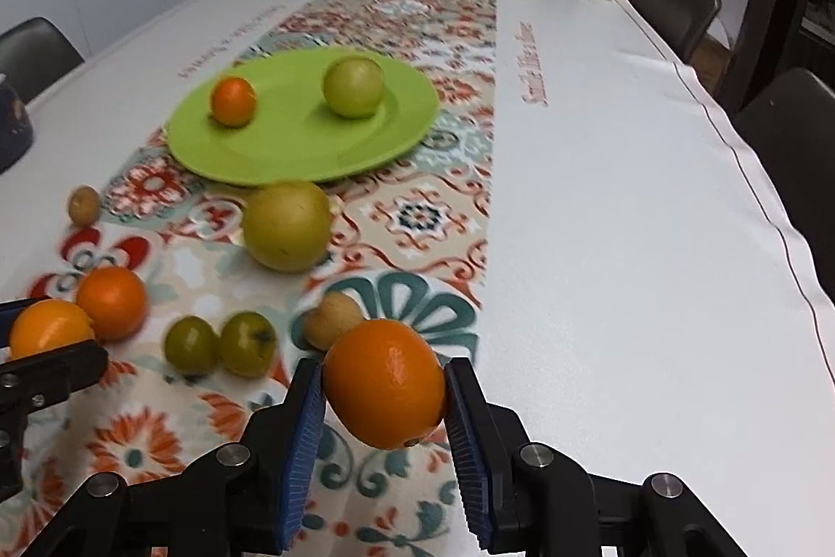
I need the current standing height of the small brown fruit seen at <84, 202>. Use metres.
0.024

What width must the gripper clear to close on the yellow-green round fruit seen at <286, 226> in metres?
0.046

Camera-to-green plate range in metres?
0.336

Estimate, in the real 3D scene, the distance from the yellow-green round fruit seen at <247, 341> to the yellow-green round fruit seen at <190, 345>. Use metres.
0.028

